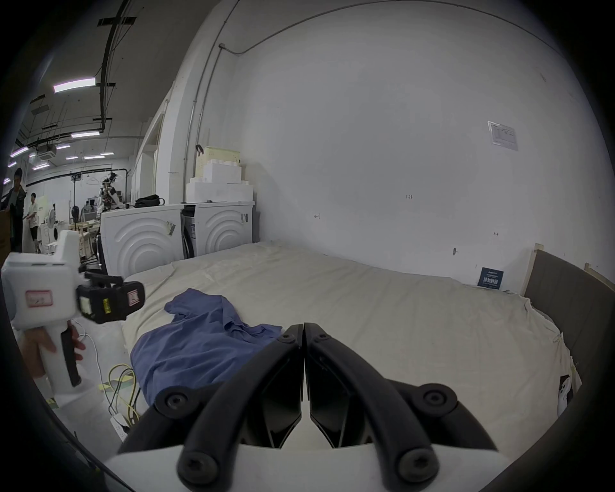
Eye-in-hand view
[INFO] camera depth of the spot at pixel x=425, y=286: 30.9 in
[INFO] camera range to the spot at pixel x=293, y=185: 55.8 in
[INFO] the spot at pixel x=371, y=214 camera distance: 44.2 in
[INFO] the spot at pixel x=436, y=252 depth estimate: 36.4 in
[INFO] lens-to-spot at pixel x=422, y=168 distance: 35.0 in
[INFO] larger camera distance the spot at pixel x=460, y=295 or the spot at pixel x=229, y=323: the spot at pixel x=460, y=295
